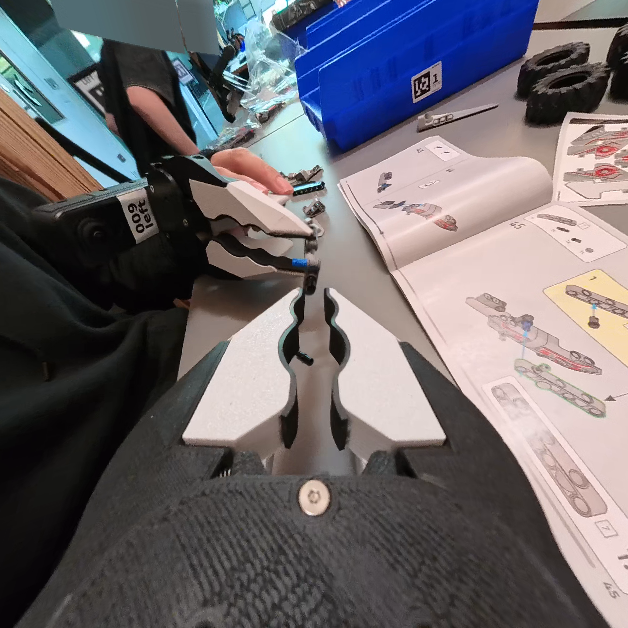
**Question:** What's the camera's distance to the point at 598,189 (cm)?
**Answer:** 18.8 centimetres

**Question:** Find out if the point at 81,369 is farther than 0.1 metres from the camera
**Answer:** Yep

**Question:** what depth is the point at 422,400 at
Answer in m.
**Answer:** 0.073 metres

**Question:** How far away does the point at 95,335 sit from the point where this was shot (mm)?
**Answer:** 246 millimetres

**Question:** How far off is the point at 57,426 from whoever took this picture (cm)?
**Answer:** 19.3 centimetres

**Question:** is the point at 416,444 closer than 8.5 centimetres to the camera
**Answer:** Yep

